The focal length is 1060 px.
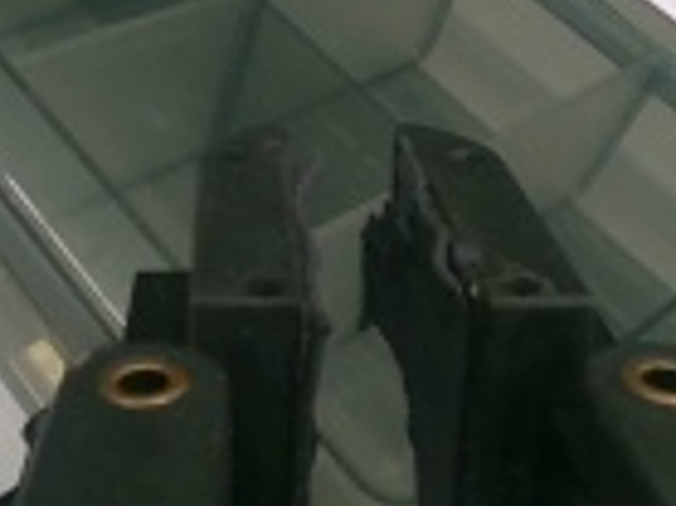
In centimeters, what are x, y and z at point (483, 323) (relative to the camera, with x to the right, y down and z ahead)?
(1.0, 0.5, 8.0)

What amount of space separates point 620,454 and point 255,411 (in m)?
0.03

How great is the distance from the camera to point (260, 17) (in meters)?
0.18

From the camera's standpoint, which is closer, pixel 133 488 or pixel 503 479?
pixel 133 488

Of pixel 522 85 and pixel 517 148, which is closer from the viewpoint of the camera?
pixel 517 148

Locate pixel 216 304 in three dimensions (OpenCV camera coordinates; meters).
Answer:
(-0.009, 0.004, 0.076)

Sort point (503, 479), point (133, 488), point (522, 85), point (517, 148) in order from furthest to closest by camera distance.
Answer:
1. point (522, 85)
2. point (517, 148)
3. point (503, 479)
4. point (133, 488)

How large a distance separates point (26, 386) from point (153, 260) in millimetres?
40

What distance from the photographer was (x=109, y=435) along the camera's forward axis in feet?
0.21

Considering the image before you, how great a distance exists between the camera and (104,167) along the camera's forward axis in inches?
5.56

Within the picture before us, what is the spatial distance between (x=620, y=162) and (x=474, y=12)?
4.8cm

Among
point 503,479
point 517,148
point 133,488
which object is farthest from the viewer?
point 517,148

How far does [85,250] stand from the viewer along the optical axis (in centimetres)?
13.2

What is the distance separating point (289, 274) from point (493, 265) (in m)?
0.02

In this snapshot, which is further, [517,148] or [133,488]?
[517,148]

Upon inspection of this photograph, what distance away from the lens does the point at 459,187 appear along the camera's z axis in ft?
0.31

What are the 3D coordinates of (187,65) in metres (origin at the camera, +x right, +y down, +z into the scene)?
(-0.027, -0.033, 0.182)

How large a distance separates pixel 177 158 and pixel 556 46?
0.08 metres

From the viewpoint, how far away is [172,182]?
0.658ft

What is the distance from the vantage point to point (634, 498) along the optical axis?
6.5 centimetres

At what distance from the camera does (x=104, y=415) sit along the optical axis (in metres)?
0.07

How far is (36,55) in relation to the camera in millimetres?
154

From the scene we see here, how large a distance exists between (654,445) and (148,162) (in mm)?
142
